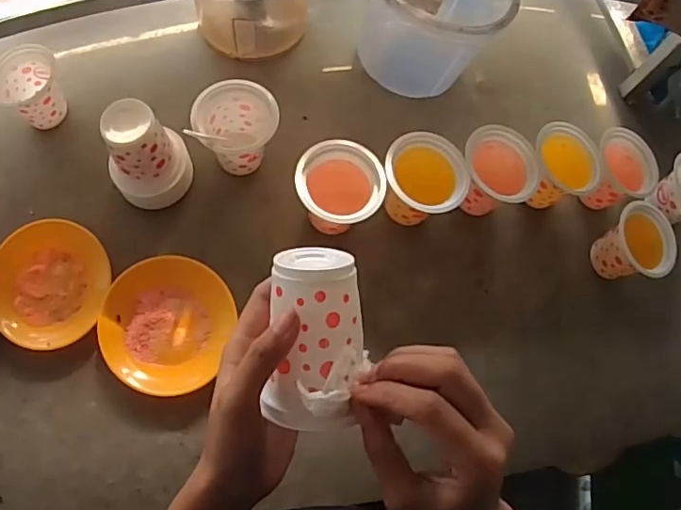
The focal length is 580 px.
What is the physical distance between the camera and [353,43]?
0.60 meters

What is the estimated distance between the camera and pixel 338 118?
580 mm

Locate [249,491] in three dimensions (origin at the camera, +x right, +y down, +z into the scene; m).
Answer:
(-0.050, 0.137, 0.315)

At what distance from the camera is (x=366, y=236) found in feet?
1.78

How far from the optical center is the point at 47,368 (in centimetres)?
47.5

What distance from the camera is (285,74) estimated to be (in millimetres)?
586

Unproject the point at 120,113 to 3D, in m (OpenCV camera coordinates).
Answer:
(-0.167, -0.118, 0.429)

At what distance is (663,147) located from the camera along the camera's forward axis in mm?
641

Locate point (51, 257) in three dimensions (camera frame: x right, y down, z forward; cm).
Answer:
(-26.9, -0.4, 50.0)

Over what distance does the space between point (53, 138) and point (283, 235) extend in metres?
0.26

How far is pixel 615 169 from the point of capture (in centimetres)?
57.1

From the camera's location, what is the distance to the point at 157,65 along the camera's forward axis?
0.56m

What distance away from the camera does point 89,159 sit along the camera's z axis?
1.761ft
